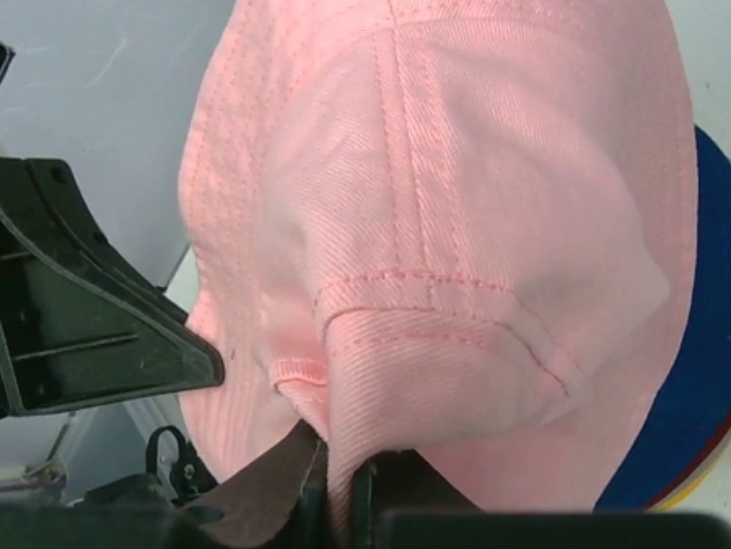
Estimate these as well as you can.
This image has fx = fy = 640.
The vector from the surface at (331, 289) to the surface at (723, 382) has a length of twenty-two centimetres.
The image puts the surface at (331, 289) at a depth of eleven centimetres.
The camera sees the surface at (499, 25) at a depth of fourteen centimetres.
In camera coordinates, the surface at (158, 75) has a depth of sixty-six centimetres.
The camera's distance to the surface at (93, 333) comes out to twenty-five centimetres.
The surface at (723, 382) has a depth from the camera of twenty-six centimetres.
